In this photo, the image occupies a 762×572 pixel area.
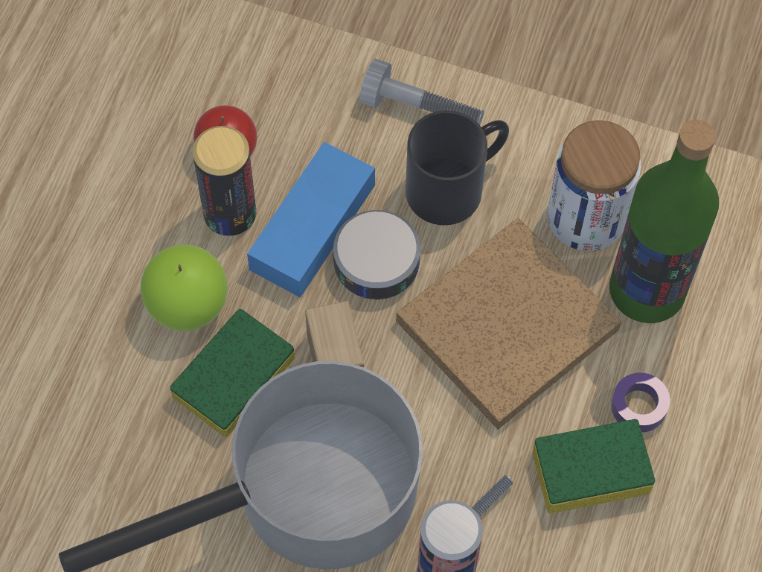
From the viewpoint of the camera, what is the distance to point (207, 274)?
5.699ft

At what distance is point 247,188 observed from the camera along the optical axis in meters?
1.76

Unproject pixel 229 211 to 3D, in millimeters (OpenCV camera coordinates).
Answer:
(-147, -72, 1780)

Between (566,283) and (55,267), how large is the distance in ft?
1.65

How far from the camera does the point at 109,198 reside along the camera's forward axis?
1850 millimetres

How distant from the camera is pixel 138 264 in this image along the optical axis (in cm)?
181.9

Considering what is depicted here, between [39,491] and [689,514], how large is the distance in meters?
0.61

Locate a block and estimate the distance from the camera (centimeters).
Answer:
(311, 219), 180.0 centimeters

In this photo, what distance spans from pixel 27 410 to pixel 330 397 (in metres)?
0.29

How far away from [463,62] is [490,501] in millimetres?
1083

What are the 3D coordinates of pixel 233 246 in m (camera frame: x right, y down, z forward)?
(-0.147, -0.039, 1.828)

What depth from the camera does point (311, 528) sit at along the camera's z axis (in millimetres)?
1700

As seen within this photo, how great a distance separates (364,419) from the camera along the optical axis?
1.75 meters

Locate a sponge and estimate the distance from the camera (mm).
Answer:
[231, 371], 1743 mm

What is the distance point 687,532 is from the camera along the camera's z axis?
170.5 cm

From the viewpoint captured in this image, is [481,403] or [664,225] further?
[481,403]

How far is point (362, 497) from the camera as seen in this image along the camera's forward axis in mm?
1713

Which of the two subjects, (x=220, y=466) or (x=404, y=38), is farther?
(x=404, y=38)

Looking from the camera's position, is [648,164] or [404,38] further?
[404,38]
